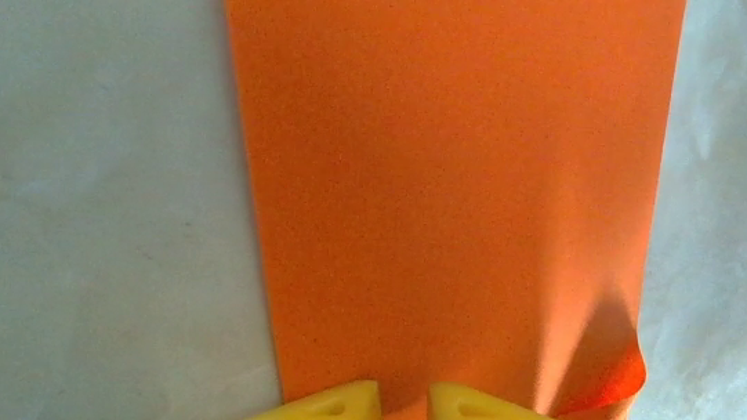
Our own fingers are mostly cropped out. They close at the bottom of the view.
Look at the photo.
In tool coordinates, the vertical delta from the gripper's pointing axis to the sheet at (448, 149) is 4 cm up.
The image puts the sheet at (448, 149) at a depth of 9 cm.
